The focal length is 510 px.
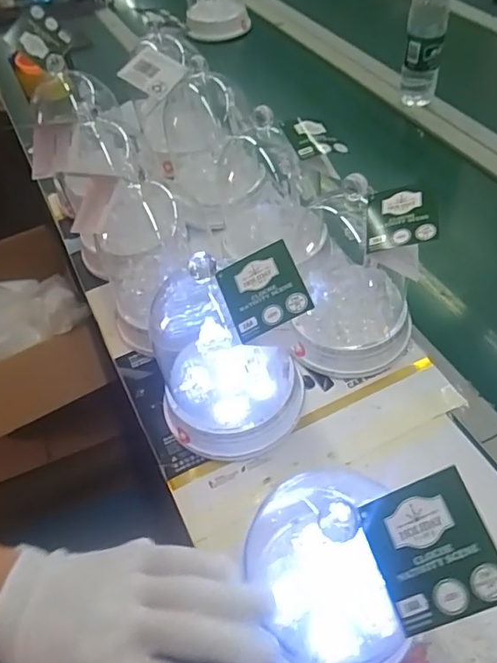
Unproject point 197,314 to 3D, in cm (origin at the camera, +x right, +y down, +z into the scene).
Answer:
(-5.6, -1.8, 59.1)

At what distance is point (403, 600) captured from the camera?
0.263m

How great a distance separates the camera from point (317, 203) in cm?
52.5

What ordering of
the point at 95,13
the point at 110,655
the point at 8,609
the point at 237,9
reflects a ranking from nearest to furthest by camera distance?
the point at 110,655
the point at 8,609
the point at 237,9
the point at 95,13

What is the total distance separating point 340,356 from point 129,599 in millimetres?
352

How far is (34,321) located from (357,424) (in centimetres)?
77.7

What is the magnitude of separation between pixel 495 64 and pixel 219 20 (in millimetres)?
651

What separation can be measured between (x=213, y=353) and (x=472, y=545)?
358 mm

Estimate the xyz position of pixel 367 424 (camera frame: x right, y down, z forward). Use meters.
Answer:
(0.131, 0.102, 0.545)

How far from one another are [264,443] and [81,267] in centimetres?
42.4

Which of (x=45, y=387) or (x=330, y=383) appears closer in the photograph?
(x=330, y=383)

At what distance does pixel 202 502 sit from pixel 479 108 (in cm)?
115.5

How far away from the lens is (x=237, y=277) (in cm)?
42.2

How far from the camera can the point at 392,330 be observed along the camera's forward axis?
570mm

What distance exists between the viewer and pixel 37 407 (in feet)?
3.188

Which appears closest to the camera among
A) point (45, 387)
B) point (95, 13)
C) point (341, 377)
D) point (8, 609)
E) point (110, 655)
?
point (110, 655)

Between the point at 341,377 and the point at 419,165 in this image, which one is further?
the point at 419,165

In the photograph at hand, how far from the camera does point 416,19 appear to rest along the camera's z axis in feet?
2.970

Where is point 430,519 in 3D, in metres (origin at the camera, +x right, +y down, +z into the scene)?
(0.100, 0.103, 0.269)

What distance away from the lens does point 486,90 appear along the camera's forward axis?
119.9 centimetres

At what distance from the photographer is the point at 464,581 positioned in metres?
0.251

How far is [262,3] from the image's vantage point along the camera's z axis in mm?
1313

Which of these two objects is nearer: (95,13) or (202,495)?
(202,495)
